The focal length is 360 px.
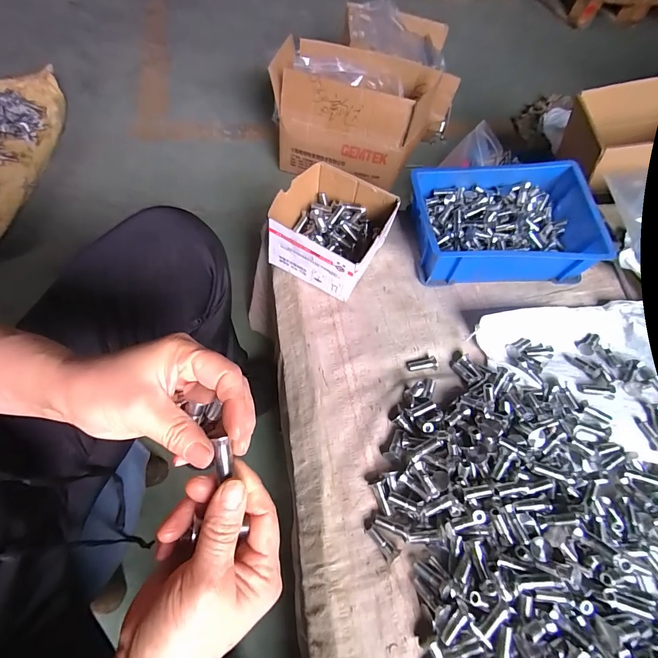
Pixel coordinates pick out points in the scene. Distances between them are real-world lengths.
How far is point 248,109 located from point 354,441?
1426 mm

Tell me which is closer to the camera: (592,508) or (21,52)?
(592,508)

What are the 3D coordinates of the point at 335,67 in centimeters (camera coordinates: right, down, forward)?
(1.8, -70.5, 96.6)

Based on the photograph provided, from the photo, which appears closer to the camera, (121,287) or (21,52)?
(121,287)

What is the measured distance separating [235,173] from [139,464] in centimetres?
92.4

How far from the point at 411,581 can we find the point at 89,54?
1947 millimetres

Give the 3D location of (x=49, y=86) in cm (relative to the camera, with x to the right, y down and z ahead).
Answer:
(-88.3, -76.7, 113.5)

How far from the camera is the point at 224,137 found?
3.914 ft

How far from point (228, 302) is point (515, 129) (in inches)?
58.73

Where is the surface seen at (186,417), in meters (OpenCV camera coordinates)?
(-0.087, 0.054, 0.218)

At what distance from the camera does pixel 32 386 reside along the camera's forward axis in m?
0.21

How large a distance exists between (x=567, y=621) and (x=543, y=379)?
0.26 metres

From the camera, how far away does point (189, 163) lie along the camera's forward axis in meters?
1.15

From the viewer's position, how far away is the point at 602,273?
589 millimetres

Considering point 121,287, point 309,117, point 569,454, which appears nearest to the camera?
point 121,287

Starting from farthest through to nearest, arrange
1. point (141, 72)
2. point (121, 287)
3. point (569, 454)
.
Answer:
point (141, 72), point (569, 454), point (121, 287)

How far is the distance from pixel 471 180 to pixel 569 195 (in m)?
0.16

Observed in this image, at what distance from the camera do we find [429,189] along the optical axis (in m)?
0.57

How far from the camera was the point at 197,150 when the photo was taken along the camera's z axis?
1.18m

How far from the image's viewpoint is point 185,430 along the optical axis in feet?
0.70

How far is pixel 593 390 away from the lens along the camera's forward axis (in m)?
0.46

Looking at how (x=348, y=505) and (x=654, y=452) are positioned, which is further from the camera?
(x=654, y=452)

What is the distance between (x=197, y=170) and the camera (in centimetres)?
113.6
